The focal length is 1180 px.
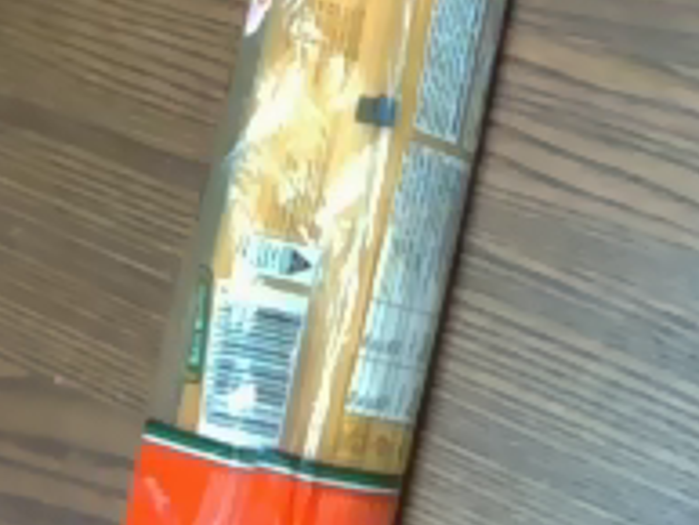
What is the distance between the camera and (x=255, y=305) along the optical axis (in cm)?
33.5

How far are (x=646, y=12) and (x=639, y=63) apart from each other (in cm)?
1.7

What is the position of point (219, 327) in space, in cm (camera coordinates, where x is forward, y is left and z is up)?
(33.5, 3.6, -1.8)

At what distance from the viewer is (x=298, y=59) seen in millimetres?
345

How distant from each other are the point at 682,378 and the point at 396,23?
13.3 centimetres

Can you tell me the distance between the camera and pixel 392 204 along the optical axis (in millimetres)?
345

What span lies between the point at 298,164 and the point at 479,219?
65mm

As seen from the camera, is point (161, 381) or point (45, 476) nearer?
point (161, 381)

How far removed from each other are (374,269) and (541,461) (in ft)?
0.250

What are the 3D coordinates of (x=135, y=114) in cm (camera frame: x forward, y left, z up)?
(43.0, 7.8, 5.5)

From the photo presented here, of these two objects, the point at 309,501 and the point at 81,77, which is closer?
the point at 309,501

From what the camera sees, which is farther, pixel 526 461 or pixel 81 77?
pixel 81 77

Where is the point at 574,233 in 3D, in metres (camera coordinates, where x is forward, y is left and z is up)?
(0.359, -0.069, 0.009)

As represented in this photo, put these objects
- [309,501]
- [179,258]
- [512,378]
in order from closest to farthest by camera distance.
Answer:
[309,501] → [512,378] → [179,258]

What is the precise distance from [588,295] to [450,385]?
5.1 cm

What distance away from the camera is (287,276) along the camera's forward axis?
1.104 feet

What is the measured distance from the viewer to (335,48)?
0.343 metres

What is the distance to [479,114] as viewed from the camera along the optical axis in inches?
14.60

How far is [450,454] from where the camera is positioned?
36.4 centimetres

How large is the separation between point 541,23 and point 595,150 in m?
0.047

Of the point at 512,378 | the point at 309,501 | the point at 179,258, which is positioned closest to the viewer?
the point at 309,501

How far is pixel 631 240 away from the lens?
0.352 meters

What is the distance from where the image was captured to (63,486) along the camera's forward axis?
0.418 meters
